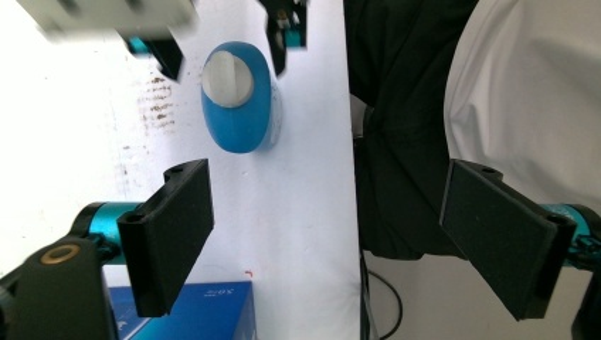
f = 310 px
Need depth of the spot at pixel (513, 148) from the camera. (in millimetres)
Approx. 316 millimetres
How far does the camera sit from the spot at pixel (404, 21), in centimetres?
Approx. 40.0 centimetres
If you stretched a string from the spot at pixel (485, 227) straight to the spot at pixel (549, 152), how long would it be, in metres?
Approx. 0.274 metres
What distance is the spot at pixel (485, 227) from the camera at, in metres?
Approx. 0.084 metres
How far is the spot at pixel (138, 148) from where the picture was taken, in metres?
Approx. 0.393 metres
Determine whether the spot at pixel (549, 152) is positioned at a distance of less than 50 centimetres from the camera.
Yes
